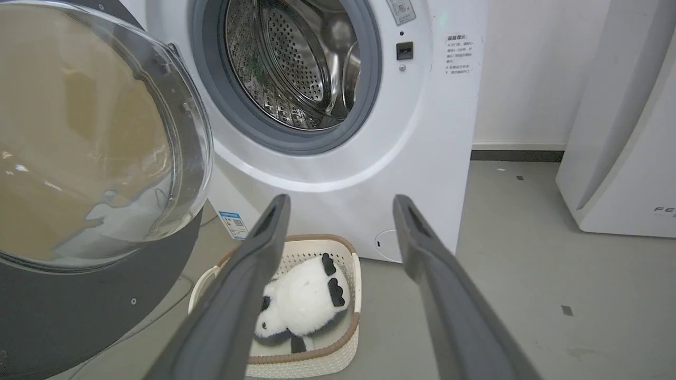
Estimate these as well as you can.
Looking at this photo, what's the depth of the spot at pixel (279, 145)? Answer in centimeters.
52.9 cm
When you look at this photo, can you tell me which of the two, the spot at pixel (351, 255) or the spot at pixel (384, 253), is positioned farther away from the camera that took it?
the spot at pixel (384, 253)
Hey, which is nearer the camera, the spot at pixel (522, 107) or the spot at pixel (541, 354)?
the spot at pixel (541, 354)
